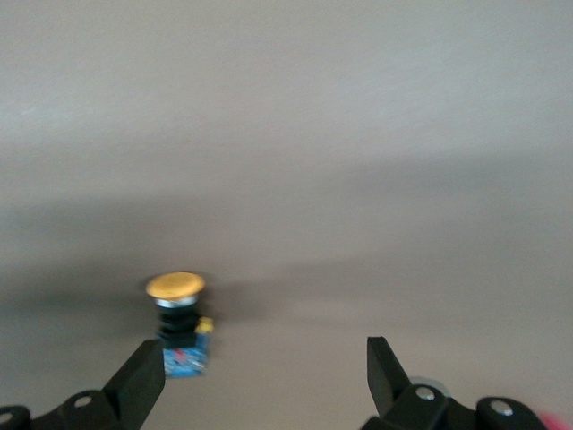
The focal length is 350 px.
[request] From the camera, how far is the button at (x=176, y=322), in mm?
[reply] 277
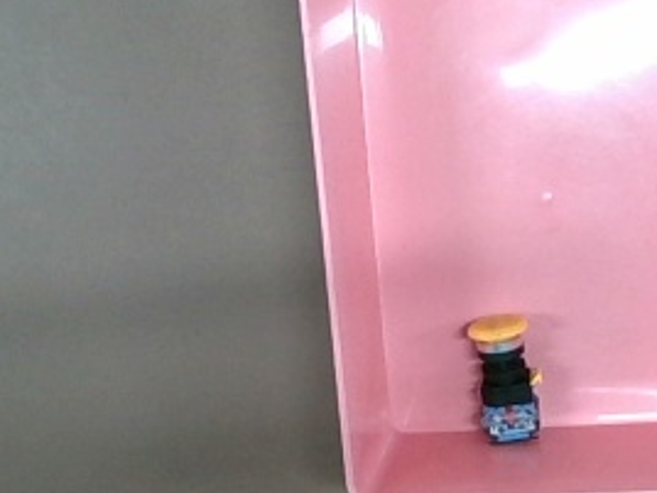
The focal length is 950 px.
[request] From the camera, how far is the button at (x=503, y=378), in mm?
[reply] 578
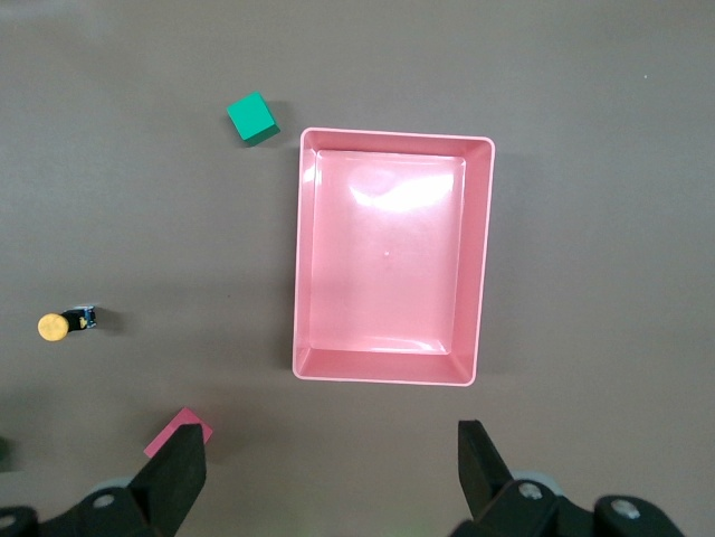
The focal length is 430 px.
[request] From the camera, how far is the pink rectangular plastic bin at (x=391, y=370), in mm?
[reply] 600
